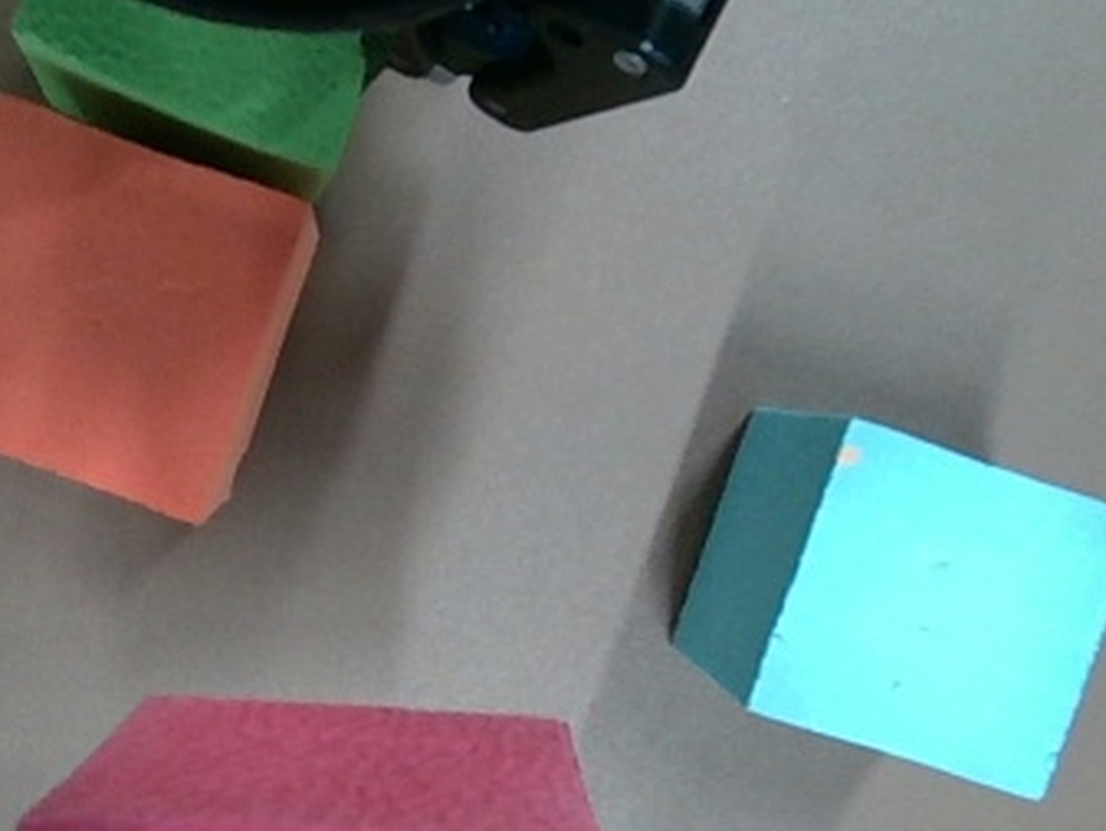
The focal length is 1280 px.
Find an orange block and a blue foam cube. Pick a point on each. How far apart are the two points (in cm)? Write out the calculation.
Orange block: pixel (116, 290), depth ~ 22.7 cm
Blue foam cube: pixel (904, 599), depth ~ 23.8 cm
Difference in the image plane ~ 15.6 cm
Depth difference = 23.8 - 22.7 = 1.1 cm
Total distance = sqrt(difference in the image plane**2 + depth difference**2) = sqrt(15.6**2 + 1.1**2) = 15.6 cm
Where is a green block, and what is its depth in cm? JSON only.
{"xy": [241, 100], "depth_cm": 22.3}
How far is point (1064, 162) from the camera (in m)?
0.294
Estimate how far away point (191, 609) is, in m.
0.289
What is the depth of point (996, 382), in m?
0.296
